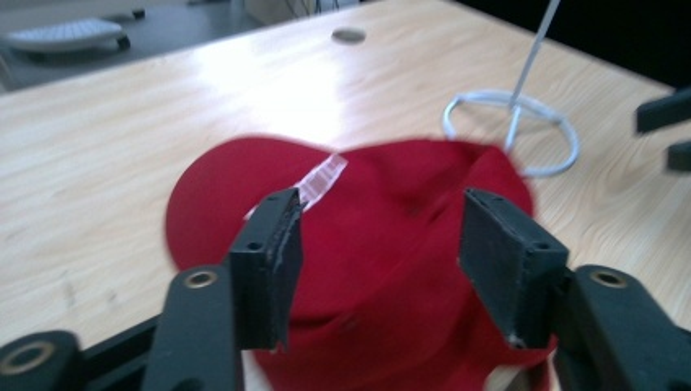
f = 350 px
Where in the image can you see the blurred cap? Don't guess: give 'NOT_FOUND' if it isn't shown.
(220, 186)
